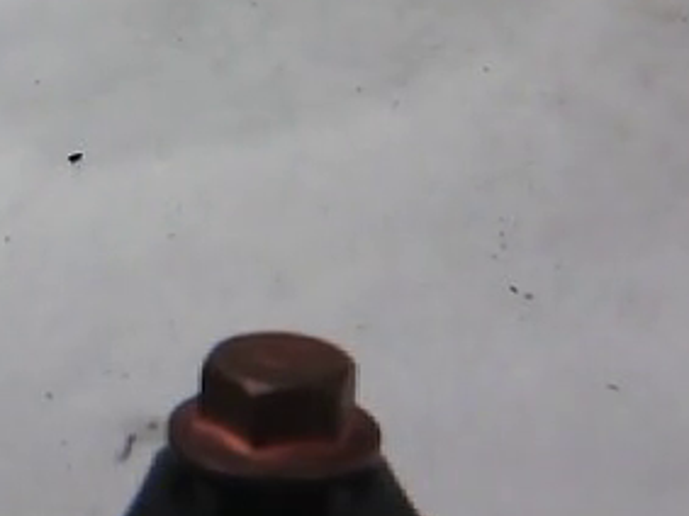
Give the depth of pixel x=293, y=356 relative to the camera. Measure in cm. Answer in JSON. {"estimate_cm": 11.0}
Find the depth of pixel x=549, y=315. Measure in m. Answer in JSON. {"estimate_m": 0.250}
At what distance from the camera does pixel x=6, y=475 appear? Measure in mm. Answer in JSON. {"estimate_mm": 254}
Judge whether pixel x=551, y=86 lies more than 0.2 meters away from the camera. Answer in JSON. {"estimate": true}
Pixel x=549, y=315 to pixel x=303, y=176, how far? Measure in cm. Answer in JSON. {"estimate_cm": 7.4}
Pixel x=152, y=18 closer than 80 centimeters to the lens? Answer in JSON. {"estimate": true}
